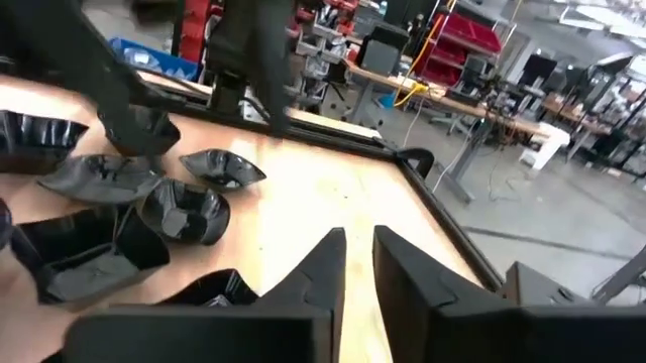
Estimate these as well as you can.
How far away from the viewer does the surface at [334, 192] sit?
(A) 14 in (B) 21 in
B
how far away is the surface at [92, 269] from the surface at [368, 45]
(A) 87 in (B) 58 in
A
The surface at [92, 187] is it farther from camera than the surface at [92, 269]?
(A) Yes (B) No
A
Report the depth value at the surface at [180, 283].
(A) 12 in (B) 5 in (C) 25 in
A
